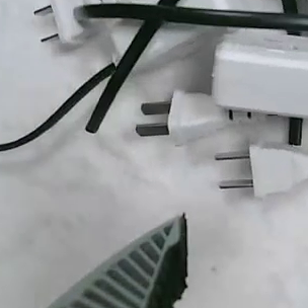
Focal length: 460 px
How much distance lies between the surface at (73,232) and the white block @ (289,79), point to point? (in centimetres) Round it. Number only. 12
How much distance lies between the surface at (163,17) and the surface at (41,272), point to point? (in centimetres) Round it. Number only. 14
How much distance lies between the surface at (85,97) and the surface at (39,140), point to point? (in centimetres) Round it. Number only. 3
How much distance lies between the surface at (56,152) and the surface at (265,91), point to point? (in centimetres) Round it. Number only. 10
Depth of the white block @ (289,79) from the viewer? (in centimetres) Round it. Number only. 15
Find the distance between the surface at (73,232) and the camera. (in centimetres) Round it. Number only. 22
